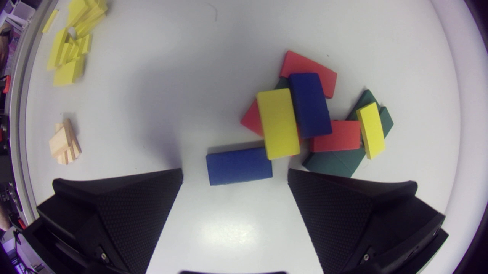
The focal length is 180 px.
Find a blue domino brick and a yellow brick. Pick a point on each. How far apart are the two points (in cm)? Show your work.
Blue domino brick: pixel (239, 166), depth ≈ 11.1 cm
Yellow brick: pixel (275, 105), depth ≈ 10.4 cm
Offset across the image ≈ 4.4 cm
Depth offset = 11.1 - 10.4 = 0.7 cm
Total distance = √(offset across the image² + depth offset²) = √(4.4² + 0.7²) = 4.5 cm
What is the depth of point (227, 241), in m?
0.118
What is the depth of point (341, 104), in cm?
11.7
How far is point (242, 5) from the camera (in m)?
0.113
